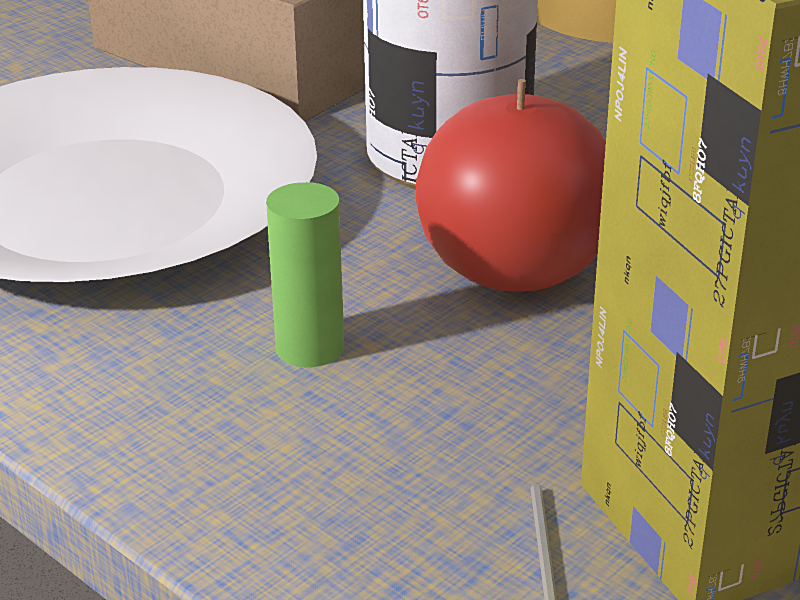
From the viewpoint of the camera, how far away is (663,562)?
1.372 ft

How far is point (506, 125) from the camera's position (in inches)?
20.07

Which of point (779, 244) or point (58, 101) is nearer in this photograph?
point (779, 244)

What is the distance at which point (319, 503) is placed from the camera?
0.45 meters

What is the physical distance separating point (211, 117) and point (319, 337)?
0.537ft

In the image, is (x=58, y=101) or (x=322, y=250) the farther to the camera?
(x=58, y=101)

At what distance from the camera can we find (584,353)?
1.677ft

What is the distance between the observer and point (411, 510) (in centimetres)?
44.8

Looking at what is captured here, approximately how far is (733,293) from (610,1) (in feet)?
1.23

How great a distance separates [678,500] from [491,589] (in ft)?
0.19

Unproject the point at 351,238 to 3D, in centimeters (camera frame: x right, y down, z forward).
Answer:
(-1.8, -2.3, 57.3)

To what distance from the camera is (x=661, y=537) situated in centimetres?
41.6

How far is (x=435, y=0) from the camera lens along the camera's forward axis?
552 mm

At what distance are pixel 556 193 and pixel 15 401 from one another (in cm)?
18.6

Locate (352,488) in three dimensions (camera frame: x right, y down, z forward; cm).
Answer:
(-1.4, 5.6, 45.6)

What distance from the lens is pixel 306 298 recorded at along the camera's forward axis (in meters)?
0.49

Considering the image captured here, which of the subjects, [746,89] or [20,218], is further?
[20,218]

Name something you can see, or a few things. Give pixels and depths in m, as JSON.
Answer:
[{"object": "cylinder", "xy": [306, 273], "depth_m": 0.486}]
